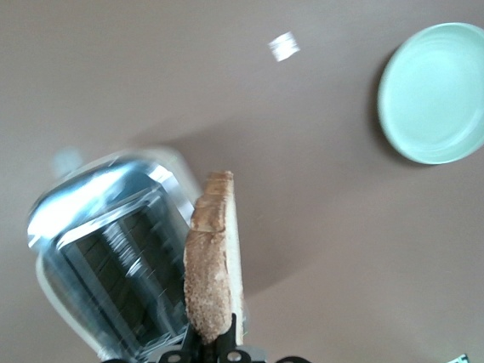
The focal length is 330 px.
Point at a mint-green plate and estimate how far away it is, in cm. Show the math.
Position in the image: (441, 81)
Opposite edges: (440, 25), (440, 162)
Apparent size = 162 - 25 = 137 px
True size ~ 19.9 cm
Distance from the camera = focal length * true size / apparent size = 330 * 19.9 / 137 = 47.9 cm
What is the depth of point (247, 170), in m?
0.51
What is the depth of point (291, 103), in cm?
48.9
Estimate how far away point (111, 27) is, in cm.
44.2
